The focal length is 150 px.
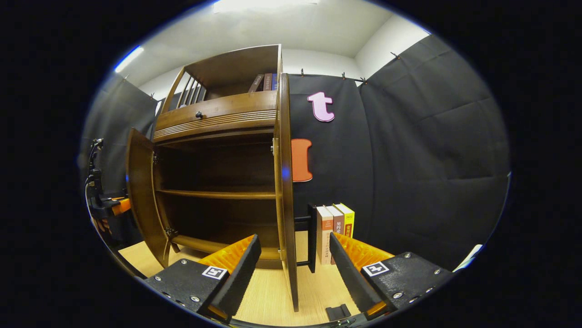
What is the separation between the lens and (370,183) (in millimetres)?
983

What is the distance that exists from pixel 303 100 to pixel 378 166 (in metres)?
0.810

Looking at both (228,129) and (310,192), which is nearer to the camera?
(228,129)

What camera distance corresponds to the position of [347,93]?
3.400 feet

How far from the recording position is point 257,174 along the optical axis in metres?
0.771

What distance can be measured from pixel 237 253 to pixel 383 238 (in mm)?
1159

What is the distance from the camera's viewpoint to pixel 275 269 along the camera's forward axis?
18.20 inches

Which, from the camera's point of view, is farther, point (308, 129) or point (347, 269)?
point (308, 129)

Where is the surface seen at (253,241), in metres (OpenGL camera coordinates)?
(-0.039, -0.087, -0.129)

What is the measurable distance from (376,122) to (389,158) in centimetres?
34.6

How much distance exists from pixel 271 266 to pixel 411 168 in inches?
38.48

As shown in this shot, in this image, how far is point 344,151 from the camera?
39.60 inches

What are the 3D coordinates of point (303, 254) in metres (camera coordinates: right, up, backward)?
(0.057, -0.486, -0.596)

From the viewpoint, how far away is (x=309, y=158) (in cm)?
99.8

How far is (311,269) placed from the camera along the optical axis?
0.182 meters

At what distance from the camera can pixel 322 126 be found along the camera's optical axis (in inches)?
39.88

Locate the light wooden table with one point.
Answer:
(268,296)

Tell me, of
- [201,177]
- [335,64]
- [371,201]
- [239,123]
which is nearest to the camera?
[239,123]
